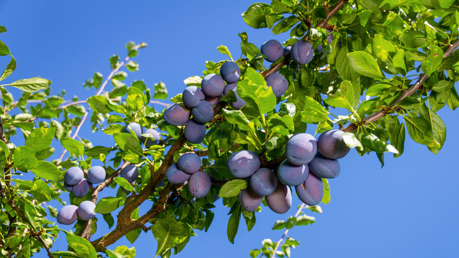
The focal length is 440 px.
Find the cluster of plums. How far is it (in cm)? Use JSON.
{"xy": [290, 172], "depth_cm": 51.0}
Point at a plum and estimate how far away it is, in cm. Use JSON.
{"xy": [311, 190], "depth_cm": 54.5}
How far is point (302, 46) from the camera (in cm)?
68.4
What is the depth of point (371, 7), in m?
0.667
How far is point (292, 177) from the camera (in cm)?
51.1
